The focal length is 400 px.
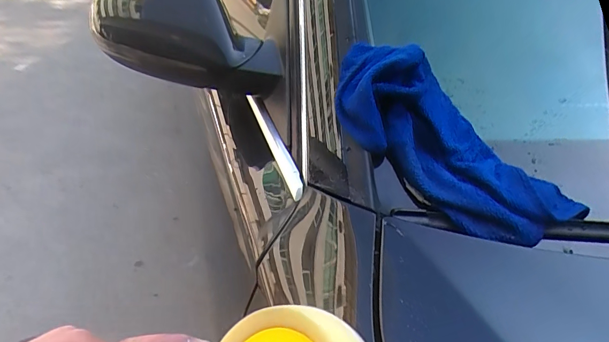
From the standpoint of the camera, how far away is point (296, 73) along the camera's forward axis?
463 mm

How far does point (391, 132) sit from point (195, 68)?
32.4 centimetres

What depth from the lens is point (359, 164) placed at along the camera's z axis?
0.387m

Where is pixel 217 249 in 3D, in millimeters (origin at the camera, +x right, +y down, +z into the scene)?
(-337, 306, 1552)

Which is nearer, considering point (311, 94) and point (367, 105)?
point (367, 105)

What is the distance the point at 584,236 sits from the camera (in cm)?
36.6

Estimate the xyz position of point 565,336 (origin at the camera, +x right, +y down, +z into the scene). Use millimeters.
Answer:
(561, 356, 860)

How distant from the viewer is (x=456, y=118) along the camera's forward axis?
404mm

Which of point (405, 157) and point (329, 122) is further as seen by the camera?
point (329, 122)

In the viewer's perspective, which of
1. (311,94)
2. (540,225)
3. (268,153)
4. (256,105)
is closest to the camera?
(540,225)

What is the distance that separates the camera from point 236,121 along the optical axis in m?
0.670

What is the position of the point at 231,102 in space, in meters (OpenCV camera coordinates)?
(-0.114, -0.106, 0.623)

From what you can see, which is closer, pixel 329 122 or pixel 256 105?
pixel 329 122

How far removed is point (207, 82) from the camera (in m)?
0.574

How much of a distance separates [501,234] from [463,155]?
0.080 m

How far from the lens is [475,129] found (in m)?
0.408

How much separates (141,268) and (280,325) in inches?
56.88

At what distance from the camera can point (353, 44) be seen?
43.1 centimetres

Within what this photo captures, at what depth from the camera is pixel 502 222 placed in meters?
0.346

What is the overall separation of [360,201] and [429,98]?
0.423 feet

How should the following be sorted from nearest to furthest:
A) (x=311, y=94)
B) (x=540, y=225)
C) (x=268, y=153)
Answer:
(x=540, y=225) < (x=311, y=94) < (x=268, y=153)

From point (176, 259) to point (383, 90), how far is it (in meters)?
1.376

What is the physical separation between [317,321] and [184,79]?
429 millimetres
